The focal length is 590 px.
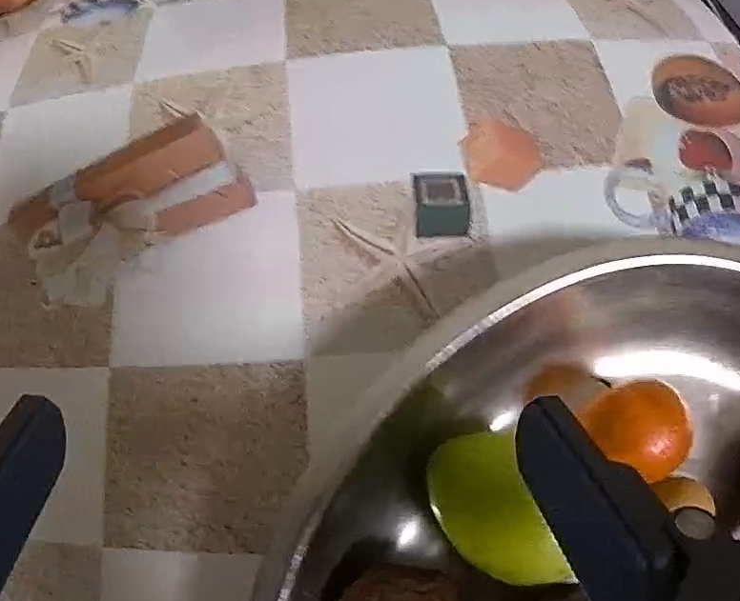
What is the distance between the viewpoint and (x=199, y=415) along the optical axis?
7.02 inches

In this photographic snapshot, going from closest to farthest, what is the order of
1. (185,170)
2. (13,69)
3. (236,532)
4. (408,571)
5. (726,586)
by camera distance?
(726,586) → (408,571) → (236,532) → (185,170) → (13,69)

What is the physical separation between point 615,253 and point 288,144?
123 mm

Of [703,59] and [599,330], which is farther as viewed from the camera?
[703,59]

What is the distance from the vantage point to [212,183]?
8.15 inches

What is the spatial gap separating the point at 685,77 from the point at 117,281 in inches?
9.78

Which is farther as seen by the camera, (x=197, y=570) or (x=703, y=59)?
(x=703, y=59)

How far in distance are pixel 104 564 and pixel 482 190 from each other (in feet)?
0.59

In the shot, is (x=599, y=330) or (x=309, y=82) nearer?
(x=599, y=330)

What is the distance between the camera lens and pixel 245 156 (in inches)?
8.27

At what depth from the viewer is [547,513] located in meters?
0.10

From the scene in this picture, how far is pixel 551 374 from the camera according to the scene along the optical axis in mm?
173

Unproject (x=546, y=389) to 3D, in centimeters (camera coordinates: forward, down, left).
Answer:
(17.3, 2.8, -5.5)

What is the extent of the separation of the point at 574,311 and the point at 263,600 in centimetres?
11.5

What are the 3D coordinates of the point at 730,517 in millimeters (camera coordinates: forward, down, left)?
(160, 75, -123)

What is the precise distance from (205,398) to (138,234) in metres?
0.07

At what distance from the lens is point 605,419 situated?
0.15 m

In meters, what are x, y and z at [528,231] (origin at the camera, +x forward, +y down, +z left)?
(0.200, -0.023, -0.056)

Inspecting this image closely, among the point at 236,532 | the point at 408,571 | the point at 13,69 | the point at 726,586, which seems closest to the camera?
the point at 726,586

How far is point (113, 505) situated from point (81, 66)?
0.640ft

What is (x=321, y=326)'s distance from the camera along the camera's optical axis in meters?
0.19

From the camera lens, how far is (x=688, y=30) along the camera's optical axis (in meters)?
0.23

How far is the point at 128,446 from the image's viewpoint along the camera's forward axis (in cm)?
17.3
